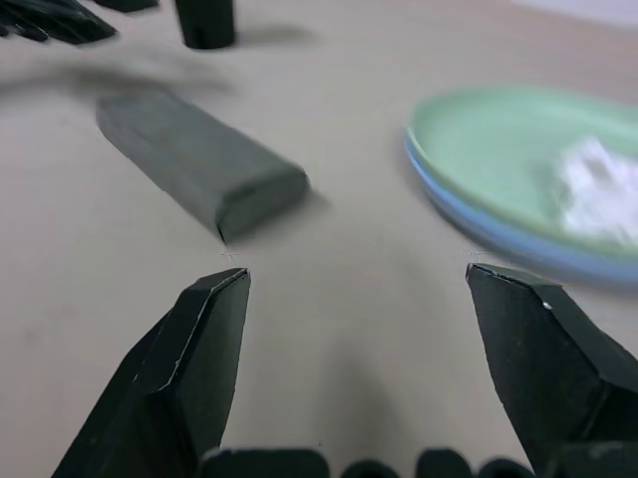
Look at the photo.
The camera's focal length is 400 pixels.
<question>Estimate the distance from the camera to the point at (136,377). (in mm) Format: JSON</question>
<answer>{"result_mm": 61}</answer>
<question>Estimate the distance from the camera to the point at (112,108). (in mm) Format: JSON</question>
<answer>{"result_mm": 257}</answer>
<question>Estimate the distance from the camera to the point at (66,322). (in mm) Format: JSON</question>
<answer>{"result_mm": 162}</answer>
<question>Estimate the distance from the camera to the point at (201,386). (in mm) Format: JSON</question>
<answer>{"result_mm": 68}</answer>
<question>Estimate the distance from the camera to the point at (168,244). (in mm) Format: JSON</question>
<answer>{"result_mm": 197}</answer>
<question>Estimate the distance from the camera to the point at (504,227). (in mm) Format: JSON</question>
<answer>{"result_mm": 179}</answer>
